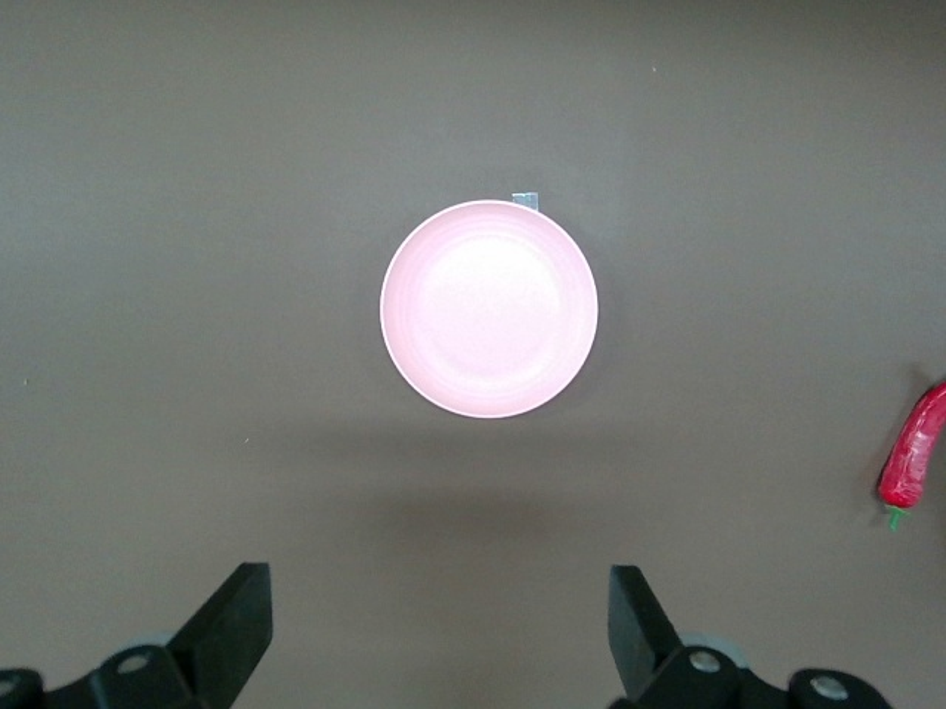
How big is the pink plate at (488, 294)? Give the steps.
Physical span ~ 19.9 cm
Opposite edges: (488, 201), (488, 417)
Span in the image = 417 - 201 = 216 px
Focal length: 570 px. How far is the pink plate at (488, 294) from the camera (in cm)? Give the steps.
Depth = focal length * physical span / span in the image = 570 * 19.9 / 216 = 52.5 cm
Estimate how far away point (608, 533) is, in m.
0.566
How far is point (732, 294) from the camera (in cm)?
54.3
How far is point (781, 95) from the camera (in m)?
0.526
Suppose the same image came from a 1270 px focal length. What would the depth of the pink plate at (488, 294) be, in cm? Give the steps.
Depth = focal length * physical span / span in the image = 1270 * 19.9 / 216 = 117.0 cm
